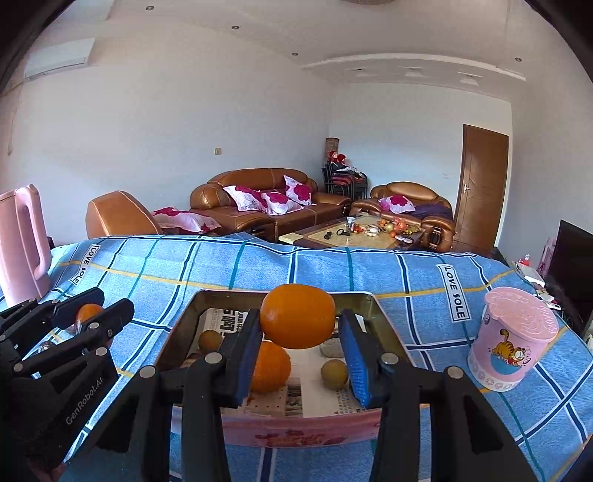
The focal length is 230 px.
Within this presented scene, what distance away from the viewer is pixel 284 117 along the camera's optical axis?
10.061ft

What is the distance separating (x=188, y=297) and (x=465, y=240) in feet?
14.032

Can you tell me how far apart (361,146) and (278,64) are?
84.39 inches

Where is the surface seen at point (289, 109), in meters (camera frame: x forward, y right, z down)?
(3.093, -0.154, -2.320)

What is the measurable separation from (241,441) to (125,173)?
2.386 m

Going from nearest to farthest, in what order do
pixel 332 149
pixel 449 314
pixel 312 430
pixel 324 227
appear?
1. pixel 312 430
2. pixel 449 314
3. pixel 324 227
4. pixel 332 149

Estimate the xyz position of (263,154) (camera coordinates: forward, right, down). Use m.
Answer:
(2.979, -0.504, -1.435)

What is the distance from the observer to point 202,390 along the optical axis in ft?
0.185

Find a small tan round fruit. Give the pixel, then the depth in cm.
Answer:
[334,373], 17.1 cm

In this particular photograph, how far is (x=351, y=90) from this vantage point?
3.551 meters

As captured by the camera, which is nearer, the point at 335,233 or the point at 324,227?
the point at 335,233

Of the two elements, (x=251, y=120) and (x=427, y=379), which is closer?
(x=427, y=379)

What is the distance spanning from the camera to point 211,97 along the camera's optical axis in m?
2.055

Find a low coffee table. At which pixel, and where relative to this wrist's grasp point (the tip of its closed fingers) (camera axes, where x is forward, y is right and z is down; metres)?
[355,235], offset (1.511, 0.416, -0.179)

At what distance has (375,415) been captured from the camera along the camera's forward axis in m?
0.110

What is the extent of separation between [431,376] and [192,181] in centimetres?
268.1

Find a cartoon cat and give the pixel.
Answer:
[504,349]

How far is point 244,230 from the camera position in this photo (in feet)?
6.164

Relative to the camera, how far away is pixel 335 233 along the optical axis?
168.7 cm

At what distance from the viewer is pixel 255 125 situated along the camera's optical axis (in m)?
2.711
